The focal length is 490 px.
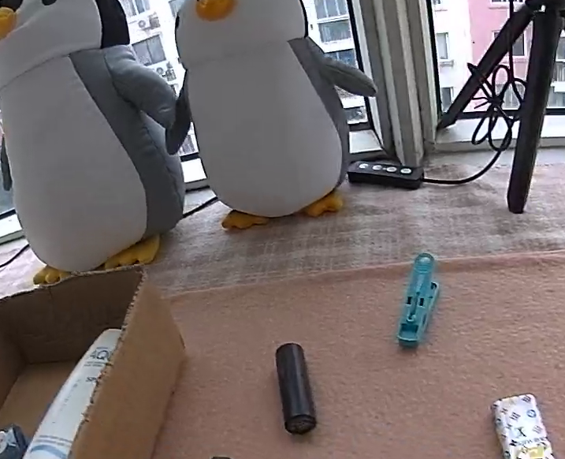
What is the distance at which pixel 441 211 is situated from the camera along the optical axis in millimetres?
373

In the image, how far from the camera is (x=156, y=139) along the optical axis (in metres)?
0.428

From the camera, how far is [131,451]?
21.9 centimetres

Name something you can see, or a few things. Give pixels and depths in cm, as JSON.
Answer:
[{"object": "patterned white lighter", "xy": [522, 434], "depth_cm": 18.2}, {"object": "teal clip", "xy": [419, 302], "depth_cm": 26.7}, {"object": "black cylinder", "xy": [295, 389], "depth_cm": 23.9}]

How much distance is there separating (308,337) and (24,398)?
0.720 feet

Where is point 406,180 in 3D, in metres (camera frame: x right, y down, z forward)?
(0.105, -0.044, 0.413)

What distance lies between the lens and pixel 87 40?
0.374m

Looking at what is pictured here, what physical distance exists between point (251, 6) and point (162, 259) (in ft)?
0.736

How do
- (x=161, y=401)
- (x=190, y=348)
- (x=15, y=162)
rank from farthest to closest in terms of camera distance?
(x=15, y=162)
(x=190, y=348)
(x=161, y=401)

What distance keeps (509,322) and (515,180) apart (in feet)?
0.454

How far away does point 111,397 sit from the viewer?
0.690 ft

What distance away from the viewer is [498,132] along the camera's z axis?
0.437 metres

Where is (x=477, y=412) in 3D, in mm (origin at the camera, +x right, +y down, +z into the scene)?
(94, 88, 211)

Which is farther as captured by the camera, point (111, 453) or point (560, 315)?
point (560, 315)

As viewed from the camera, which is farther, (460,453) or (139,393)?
(139,393)

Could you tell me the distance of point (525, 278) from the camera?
280mm

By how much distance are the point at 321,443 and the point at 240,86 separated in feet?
0.863

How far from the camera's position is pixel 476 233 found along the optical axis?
33.9 cm
